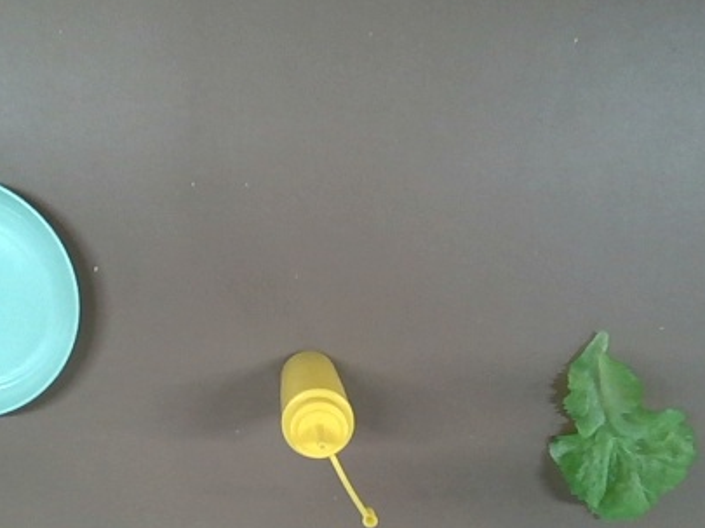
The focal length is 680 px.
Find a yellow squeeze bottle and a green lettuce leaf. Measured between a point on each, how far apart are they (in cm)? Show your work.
Yellow squeeze bottle: at (319, 422), depth ≈ 43.0 cm
Green lettuce leaf: at (629, 453), depth ≈ 57.9 cm
Difference in the image plane ≈ 28.0 cm
Depth difference = 57.9 - 43.0 = 14.9 cm
Distance = √(difference in the image plane² + depth difference²) = √(28.0² + 14.9²) = 31.7 cm
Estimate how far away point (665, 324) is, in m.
0.568
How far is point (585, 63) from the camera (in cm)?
52.0
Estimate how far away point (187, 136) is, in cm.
53.1
